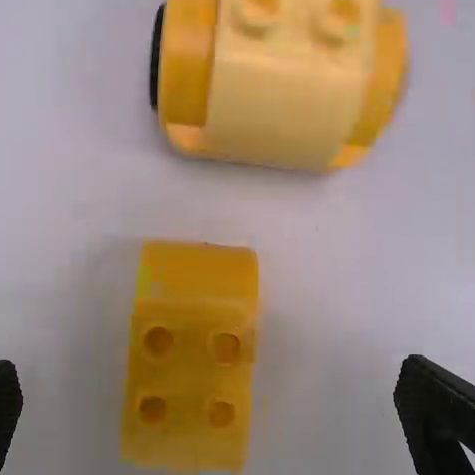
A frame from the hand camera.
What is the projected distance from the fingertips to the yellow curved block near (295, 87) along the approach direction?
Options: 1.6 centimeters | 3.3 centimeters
1.6 centimeters
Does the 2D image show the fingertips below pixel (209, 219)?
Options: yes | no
yes
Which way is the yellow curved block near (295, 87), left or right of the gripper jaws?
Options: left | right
right
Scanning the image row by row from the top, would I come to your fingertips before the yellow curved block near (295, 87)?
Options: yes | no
no
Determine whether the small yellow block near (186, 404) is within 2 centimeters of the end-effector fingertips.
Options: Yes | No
Yes
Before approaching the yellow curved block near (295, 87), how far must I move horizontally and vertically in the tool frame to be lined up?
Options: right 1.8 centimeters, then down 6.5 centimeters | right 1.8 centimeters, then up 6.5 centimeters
right 1.8 centimeters, then up 6.5 centimeters
